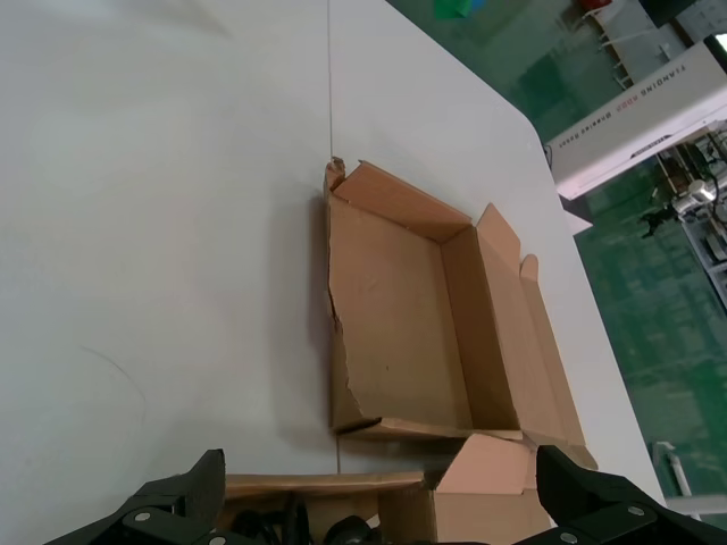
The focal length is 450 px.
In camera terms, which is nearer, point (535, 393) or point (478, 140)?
point (535, 393)

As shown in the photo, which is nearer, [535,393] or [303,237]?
[303,237]

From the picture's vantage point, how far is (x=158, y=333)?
29.1 cm

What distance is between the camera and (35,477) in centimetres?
22.2

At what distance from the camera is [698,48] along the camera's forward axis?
5.548 ft

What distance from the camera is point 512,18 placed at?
12.827 ft

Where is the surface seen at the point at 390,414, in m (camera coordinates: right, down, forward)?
(0.021, 0.118, 0.375)

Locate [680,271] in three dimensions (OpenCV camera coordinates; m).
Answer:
(2.951, -0.025, 4.114)

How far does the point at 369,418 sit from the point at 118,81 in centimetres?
33.3

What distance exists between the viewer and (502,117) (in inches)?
35.02

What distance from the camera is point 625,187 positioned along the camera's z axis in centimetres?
417.5

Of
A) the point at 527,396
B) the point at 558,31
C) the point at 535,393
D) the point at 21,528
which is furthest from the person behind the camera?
the point at 558,31

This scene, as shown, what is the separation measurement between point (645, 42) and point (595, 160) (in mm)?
3819

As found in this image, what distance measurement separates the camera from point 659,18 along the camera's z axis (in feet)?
14.83

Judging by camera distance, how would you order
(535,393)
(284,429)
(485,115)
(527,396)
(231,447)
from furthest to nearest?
(485,115) > (535,393) > (527,396) > (284,429) > (231,447)

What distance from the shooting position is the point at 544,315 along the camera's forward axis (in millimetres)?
631

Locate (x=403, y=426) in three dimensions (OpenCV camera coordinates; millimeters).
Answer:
(27, 108, 316)

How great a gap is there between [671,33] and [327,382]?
5898 millimetres

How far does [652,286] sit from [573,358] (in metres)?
3.48

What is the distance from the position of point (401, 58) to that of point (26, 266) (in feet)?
2.07

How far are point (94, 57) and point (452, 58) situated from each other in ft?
2.23

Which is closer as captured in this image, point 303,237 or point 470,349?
point 303,237

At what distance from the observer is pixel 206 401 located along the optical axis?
0.29m
